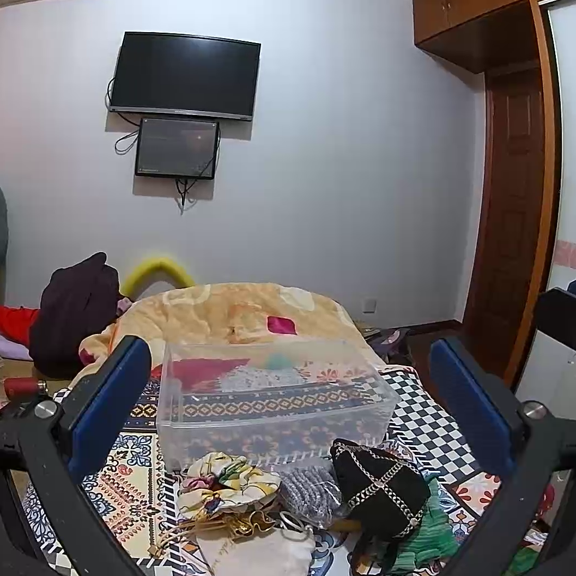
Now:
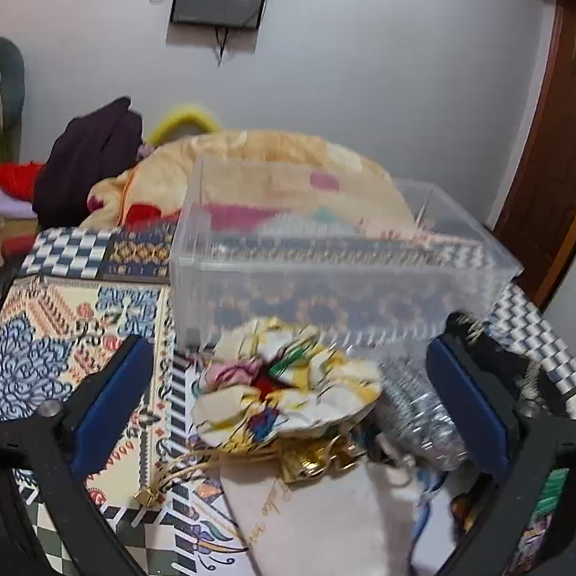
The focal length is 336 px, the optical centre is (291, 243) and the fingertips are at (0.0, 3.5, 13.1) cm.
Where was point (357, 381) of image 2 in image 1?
[264, 483]
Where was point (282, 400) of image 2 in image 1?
[222, 494]
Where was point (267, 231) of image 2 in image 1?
[226, 385]
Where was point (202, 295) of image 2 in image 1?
[179, 441]
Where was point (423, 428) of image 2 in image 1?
[308, 508]
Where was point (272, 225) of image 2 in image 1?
[232, 377]
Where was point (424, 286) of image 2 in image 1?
[339, 418]
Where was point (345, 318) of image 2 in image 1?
[276, 447]
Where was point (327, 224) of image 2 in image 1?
[276, 370]
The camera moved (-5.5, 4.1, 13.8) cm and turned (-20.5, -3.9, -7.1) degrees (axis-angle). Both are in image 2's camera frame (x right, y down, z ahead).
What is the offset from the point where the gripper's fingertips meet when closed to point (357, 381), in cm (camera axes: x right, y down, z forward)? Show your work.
Match in image 1: (264, 483)
Lens distortion: too large to triangulate
Depth by eye ~ 14.3 cm
Right of the camera ~ 3.1 cm
Down from the camera ~ 6.4 cm
From the fingertips = (right, down, depth) - fingertips = (3.1, 6.4, 14.3) - (0.0, 3.5, 13.1) = (3.1, 2.9, 1.2) cm
Between the fingers? no
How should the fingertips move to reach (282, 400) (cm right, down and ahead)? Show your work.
Match in image 1: (222, 494)
Lens distortion: too large to triangulate
Depth by eye ~ 13.3 cm
Right of the camera ~ -0.4 cm
Down from the camera ~ 6.8 cm
From the fingertips = (right, down, depth) - fingertips = (-0.4, 6.8, 13.3) - (0.0, 3.5, 13.1) = (-0.4, 3.3, 0.2) cm
Between the fingers? no
